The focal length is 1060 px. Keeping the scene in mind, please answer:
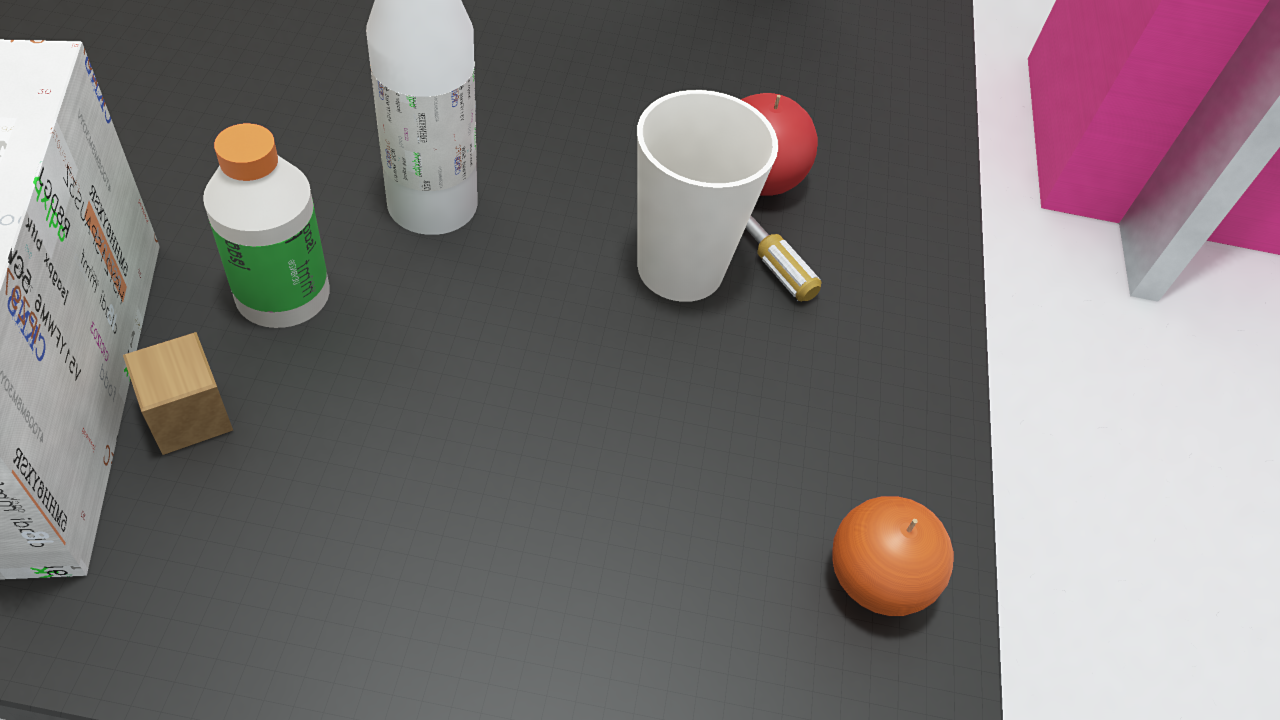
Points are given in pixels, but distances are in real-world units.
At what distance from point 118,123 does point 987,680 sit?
0.655m

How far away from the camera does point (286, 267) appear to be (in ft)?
1.970

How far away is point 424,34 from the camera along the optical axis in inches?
22.71

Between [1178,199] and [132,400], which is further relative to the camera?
[1178,199]

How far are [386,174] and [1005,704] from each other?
913 mm

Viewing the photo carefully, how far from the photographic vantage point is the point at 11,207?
0.471m

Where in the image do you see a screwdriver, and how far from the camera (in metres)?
[785, 263], 0.688 metres

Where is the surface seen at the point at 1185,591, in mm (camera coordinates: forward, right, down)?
(1289, 665, 282)

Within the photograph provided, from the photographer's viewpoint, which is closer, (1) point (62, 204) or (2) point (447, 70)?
(1) point (62, 204)

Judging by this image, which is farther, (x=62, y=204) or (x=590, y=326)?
(x=590, y=326)

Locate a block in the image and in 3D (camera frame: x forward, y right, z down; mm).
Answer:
(177, 393), at (551, -241, 17)

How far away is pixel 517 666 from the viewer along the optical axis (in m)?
0.531

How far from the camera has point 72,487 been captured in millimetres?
518

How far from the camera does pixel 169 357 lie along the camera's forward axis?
563mm

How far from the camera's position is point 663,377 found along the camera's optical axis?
0.647 m

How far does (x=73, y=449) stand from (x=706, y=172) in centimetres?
39.1

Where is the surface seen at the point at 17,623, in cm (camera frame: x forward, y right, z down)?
(51.7, -30.4, 12.9)

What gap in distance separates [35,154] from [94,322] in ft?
0.318

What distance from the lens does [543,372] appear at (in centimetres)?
64.0
